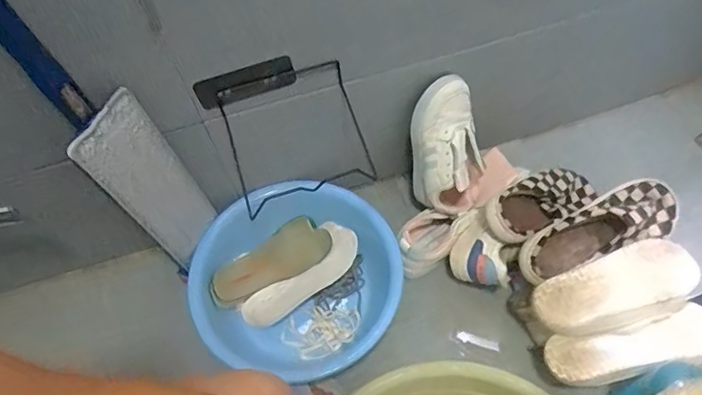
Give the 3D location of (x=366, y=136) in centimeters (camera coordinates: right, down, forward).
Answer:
(2.7, -10.2, 85.8)

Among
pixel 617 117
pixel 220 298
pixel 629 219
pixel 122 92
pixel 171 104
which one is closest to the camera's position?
pixel 122 92

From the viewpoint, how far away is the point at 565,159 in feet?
3.45

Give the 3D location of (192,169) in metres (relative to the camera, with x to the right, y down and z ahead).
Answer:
(-0.247, -0.043, 0.796)

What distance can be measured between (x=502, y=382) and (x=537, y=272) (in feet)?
0.65

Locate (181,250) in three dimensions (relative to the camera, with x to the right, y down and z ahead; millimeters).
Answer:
(-268, 84, 809)

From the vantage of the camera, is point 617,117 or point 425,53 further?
point 617,117

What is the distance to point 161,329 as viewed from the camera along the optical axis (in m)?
0.91

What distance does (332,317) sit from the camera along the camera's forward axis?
857mm

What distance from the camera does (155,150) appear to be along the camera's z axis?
2.300 feet

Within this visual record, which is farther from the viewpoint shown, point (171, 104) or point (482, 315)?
point (482, 315)

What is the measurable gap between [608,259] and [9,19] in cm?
78.9

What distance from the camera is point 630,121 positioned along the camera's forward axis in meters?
1.01

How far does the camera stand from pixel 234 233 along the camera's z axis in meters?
0.88

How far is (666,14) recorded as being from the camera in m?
0.89

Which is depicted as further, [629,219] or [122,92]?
[629,219]

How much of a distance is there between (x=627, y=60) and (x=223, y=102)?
735mm

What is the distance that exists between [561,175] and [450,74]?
27.0 centimetres

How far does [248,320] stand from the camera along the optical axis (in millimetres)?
845

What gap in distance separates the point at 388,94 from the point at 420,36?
10.3cm

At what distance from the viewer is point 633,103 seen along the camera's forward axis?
100.8cm

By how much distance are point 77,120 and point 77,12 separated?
0.15 m

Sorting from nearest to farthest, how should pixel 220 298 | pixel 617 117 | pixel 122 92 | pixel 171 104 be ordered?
pixel 122 92, pixel 171 104, pixel 220 298, pixel 617 117
